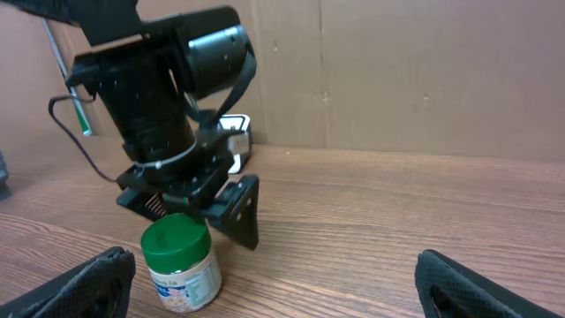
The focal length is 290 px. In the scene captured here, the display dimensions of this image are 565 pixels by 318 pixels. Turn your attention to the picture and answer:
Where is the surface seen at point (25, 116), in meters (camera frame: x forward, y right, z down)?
(0.907, -0.815, -0.133)

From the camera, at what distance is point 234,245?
384 millimetres

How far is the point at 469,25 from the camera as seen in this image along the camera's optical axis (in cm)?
46.1

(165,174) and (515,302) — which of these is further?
(165,174)

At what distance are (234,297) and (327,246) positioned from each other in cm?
13.0

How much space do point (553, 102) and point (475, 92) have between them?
111mm

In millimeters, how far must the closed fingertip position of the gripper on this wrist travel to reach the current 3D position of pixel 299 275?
254

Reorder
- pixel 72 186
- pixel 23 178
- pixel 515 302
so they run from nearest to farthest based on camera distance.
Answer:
1. pixel 515 302
2. pixel 72 186
3. pixel 23 178

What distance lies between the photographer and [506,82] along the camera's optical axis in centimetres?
47.4

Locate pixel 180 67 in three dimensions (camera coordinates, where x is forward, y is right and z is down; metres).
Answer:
(0.229, -0.080, -0.072)

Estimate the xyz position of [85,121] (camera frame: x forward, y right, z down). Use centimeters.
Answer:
(102.8, -70.6, -13.2)

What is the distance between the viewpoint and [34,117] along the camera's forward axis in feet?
3.052

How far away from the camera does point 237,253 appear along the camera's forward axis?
36.9cm

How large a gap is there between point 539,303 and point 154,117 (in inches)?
15.17

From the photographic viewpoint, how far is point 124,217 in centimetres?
47.3

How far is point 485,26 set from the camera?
45.3 centimetres

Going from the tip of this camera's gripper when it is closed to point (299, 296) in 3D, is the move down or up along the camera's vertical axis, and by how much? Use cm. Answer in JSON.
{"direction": "down", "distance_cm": 11.1}

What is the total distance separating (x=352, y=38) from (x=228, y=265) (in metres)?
0.449

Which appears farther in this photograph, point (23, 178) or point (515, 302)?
point (23, 178)

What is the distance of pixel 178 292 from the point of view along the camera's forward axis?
0.273 meters

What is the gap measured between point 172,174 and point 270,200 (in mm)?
244

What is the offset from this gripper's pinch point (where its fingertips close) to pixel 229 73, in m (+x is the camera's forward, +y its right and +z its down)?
(0.148, -0.042, -0.106)

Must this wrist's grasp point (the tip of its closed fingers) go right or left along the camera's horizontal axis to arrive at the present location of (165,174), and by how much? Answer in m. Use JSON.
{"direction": "left", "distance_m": 0.100}

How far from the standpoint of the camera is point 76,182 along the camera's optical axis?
2.022 ft

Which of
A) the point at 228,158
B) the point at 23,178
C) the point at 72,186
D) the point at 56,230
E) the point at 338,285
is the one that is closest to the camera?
the point at 228,158

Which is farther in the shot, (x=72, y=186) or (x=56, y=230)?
(x=72, y=186)

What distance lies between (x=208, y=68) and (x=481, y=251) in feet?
1.172
